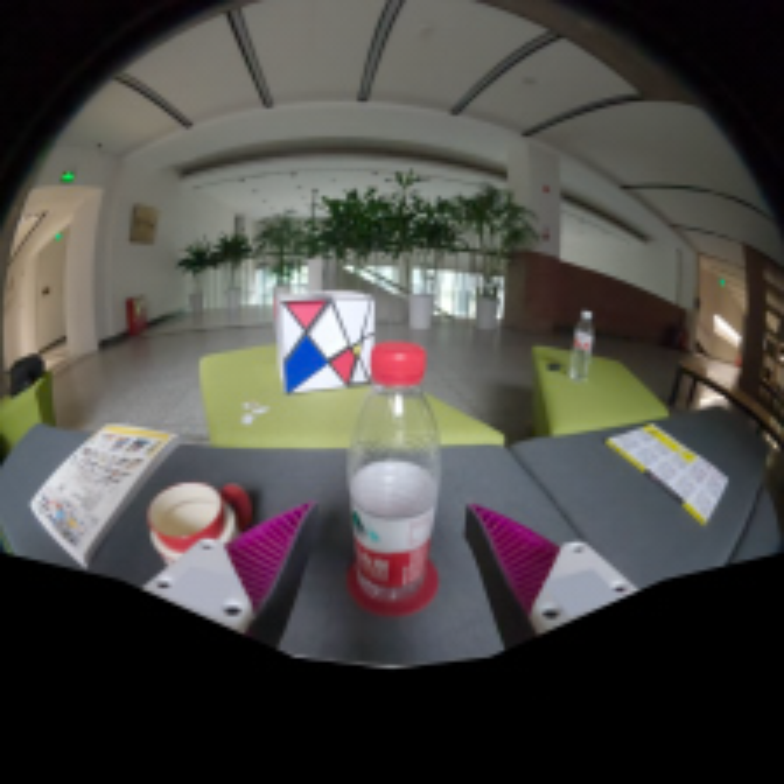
**If the robot picked up the bottle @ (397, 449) and set it down at the colourful box @ (323, 337), would the object move farther from the camera or closer to the camera?**
farther

**Would the robot find the bottle narrow enough for its fingers, which open to 4 cm? Return a boolean.**
false

